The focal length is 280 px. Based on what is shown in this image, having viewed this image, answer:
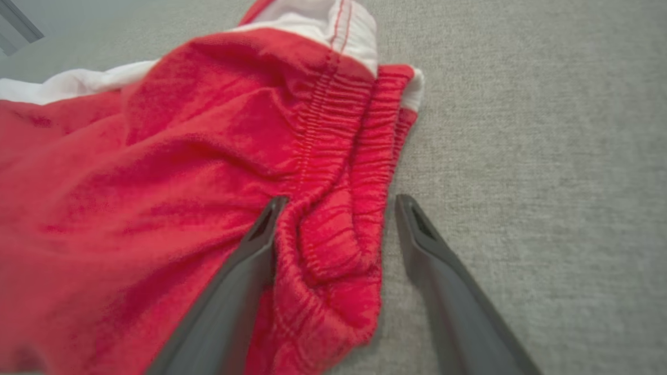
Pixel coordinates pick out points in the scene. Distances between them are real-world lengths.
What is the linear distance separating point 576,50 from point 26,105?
0.922 ft

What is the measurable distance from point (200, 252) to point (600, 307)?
117 mm

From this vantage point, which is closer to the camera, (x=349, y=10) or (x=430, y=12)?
(x=349, y=10)

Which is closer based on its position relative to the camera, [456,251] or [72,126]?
[456,251]

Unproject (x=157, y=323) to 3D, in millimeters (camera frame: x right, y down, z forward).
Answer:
(-55, 42, 85)

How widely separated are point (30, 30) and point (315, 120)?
3.890 ft

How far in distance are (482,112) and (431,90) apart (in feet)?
0.08

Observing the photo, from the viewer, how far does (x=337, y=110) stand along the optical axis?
9.5 centimetres

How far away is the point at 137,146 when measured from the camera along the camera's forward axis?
10.0 centimetres

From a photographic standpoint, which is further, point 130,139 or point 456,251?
point 130,139

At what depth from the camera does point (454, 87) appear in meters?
0.12

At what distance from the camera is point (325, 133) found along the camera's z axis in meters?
0.10

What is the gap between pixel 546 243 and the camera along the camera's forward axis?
0.273 ft

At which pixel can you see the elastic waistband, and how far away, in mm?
(341,148), 96 mm

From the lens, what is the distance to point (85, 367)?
0.265 ft

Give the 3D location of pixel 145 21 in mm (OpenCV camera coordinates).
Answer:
(-190, -168, 269)

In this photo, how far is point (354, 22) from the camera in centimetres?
9.6

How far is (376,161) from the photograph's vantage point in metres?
0.10
